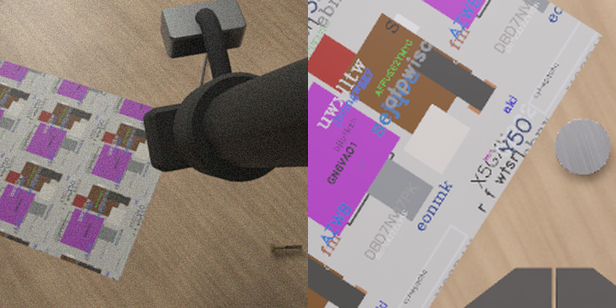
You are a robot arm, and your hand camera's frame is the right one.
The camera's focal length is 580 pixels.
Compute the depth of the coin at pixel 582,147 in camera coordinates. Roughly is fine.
Around 19 centimetres

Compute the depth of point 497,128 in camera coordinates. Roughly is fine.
Around 20 centimetres

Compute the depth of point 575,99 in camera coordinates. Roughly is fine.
Around 20 centimetres

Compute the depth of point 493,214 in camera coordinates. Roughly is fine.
Around 20 centimetres

